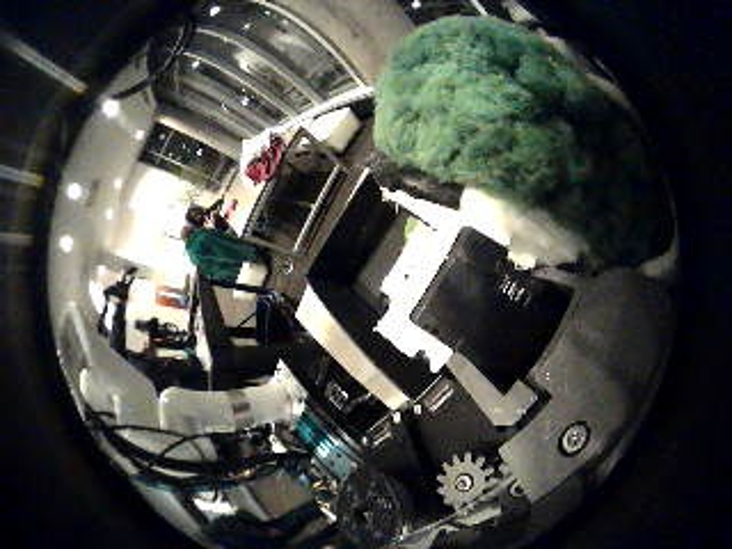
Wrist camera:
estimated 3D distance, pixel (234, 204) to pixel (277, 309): 1216 millimeters.
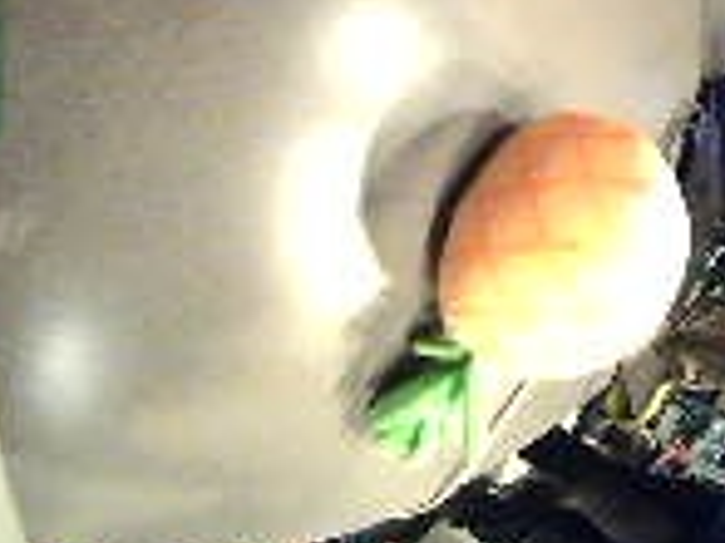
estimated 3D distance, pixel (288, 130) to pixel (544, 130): 88 millimeters.
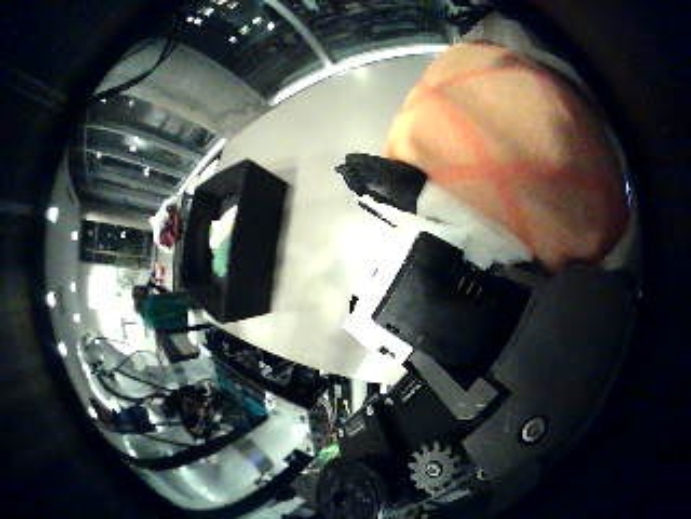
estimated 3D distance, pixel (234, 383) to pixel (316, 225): 580 millimeters.
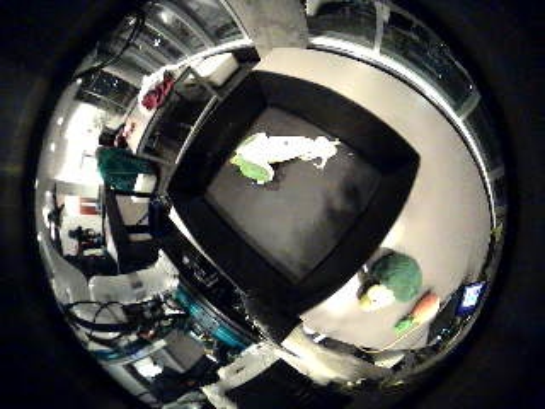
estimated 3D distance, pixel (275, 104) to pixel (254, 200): 289 millimeters.
